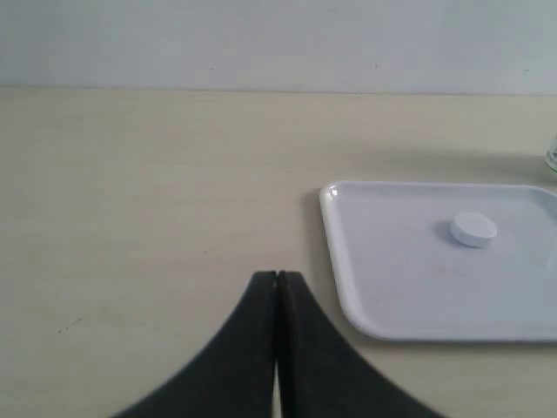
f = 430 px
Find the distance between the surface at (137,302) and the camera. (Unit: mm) 342
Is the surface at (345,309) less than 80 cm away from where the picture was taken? Yes.
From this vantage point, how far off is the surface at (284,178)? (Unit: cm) 48.8
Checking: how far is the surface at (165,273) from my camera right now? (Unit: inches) 14.5
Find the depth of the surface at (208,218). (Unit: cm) 42.6
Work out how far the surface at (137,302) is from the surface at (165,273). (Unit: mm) 35
